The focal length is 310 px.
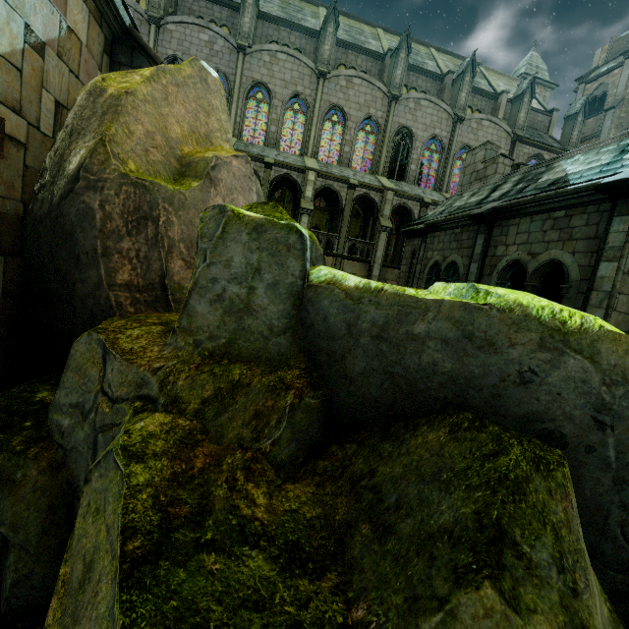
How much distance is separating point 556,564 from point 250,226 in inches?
97.9

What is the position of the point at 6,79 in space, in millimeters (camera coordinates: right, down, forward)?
(-4083, -3119, 4168)

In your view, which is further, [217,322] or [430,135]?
[430,135]

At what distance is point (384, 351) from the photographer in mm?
1972

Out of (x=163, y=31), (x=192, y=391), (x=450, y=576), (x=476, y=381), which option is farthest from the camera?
(x=163, y=31)

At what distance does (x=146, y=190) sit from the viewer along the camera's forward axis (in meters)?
3.64

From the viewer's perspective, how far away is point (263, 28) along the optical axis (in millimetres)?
25953

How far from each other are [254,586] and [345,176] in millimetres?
24672

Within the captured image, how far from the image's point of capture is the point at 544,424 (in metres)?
1.56

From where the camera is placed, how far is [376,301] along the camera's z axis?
204 centimetres

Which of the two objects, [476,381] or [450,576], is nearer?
[450,576]

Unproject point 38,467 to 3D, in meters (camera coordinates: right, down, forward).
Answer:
(-2.20, 1.22, 2.51)

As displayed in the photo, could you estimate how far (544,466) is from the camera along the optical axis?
139 centimetres

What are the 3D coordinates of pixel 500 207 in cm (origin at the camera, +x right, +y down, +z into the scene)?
(538, -308, 909)

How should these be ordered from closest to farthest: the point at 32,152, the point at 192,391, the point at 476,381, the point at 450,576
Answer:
the point at 450,576
the point at 476,381
the point at 192,391
the point at 32,152

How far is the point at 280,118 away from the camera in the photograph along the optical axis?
24141 millimetres

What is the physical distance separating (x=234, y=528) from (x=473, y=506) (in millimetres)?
1071

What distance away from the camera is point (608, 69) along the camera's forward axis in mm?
29703

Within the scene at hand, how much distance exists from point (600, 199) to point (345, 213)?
1755 cm

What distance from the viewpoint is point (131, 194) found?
3645 millimetres

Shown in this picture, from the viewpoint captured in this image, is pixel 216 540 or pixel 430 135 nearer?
pixel 216 540

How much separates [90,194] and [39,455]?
2.69 meters

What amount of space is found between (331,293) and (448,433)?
3.76 ft
